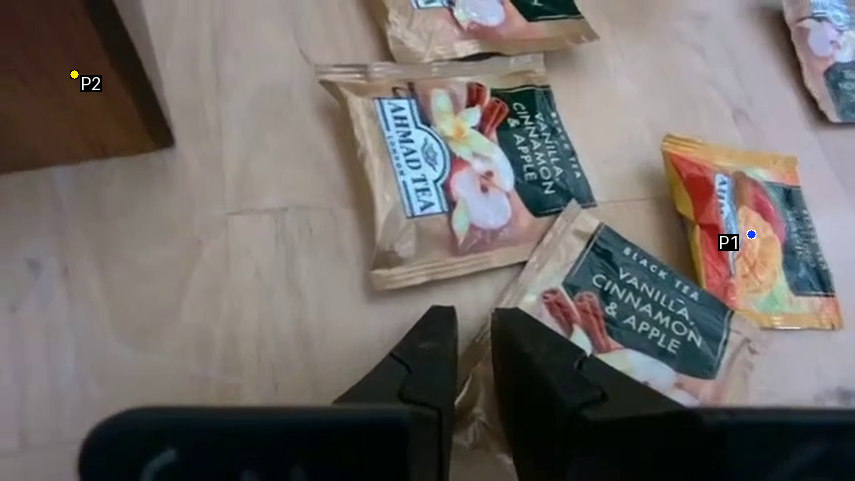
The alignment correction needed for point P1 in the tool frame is 94 mm right and 9 mm up.
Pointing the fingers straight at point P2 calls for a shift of 73 mm left and 57 mm up.
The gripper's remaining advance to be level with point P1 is 36 mm.
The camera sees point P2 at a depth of 75 mm.
